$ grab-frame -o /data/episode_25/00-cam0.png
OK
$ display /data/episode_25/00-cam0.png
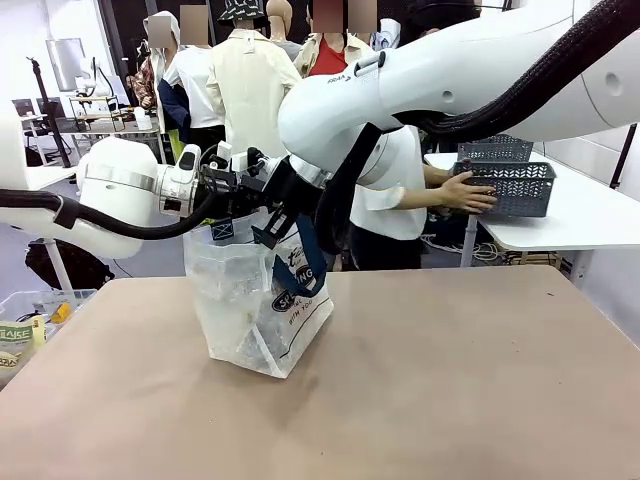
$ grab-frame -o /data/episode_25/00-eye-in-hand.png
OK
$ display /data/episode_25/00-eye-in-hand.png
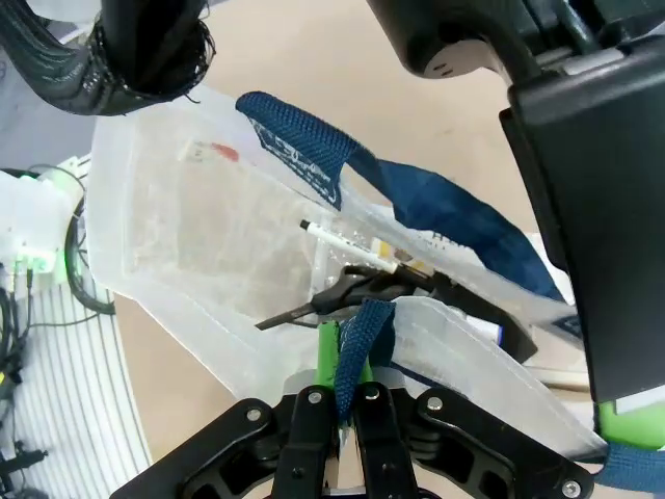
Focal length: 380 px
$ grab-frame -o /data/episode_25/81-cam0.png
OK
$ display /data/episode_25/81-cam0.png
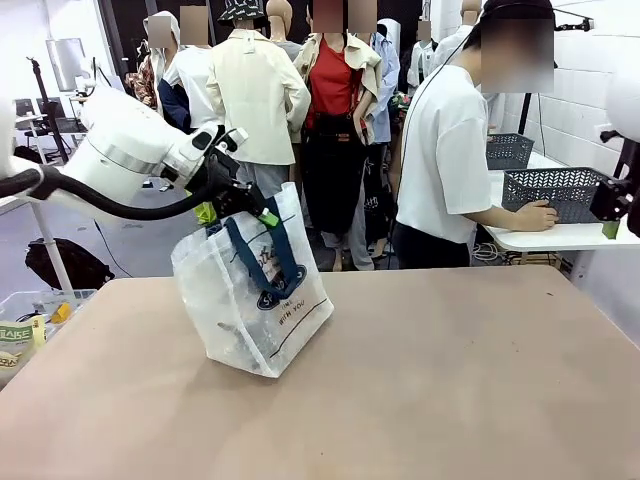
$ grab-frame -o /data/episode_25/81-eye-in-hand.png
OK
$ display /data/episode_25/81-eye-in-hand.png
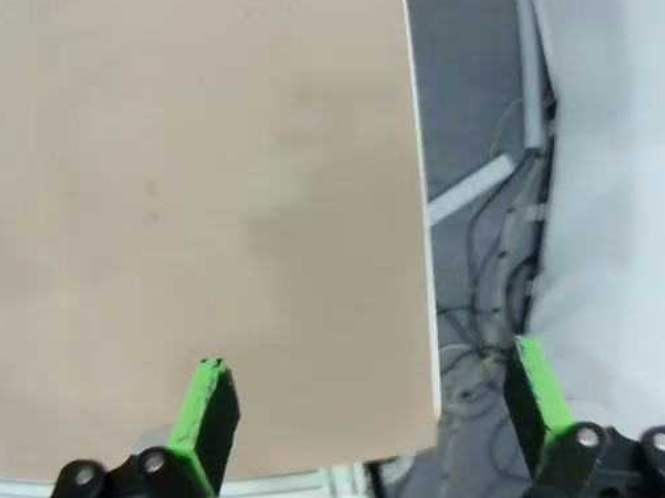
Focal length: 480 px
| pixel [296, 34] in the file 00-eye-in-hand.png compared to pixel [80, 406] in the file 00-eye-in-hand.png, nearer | pixel [296, 34] in the file 00-eye-in-hand.png |
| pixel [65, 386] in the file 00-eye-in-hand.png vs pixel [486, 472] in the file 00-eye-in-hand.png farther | pixel [65, 386] in the file 00-eye-in-hand.png |
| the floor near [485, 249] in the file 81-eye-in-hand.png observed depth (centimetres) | 135 |
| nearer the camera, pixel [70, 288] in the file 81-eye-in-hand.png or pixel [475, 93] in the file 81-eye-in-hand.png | pixel [70, 288] in the file 81-eye-in-hand.png |
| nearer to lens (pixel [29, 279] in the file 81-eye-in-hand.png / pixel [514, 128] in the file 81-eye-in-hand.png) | pixel [29, 279] in the file 81-eye-in-hand.png |
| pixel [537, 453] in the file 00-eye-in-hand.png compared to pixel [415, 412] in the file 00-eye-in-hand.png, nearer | pixel [537, 453] in the file 00-eye-in-hand.png |
